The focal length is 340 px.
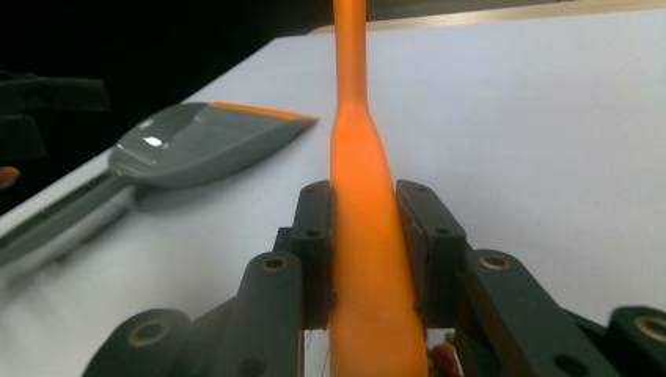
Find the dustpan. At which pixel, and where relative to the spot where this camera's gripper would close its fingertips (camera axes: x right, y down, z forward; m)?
(197, 145), offset (-0.146, -0.050, 0.234)

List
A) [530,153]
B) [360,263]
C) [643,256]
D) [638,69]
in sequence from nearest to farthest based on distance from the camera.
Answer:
[360,263]
[643,256]
[530,153]
[638,69]

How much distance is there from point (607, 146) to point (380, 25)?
0.390 m

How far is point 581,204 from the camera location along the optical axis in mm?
164

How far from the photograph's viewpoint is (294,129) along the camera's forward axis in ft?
0.956

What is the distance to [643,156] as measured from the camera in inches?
6.85

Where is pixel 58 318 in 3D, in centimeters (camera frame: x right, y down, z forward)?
(-17.5, 8.4, 21.7)

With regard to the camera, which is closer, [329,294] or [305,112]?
[329,294]

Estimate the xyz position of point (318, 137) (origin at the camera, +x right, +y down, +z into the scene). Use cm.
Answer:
(-1.2, -4.2, 28.8)

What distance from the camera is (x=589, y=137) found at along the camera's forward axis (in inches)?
7.67

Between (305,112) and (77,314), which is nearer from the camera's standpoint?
(77,314)

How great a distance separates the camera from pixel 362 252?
0.085 metres

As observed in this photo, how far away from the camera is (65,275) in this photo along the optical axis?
0.250 metres

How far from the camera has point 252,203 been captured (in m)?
0.247

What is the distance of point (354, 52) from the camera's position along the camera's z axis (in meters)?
0.141

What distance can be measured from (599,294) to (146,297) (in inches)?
9.10

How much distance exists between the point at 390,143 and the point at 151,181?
188 mm

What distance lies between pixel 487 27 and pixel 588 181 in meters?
0.241
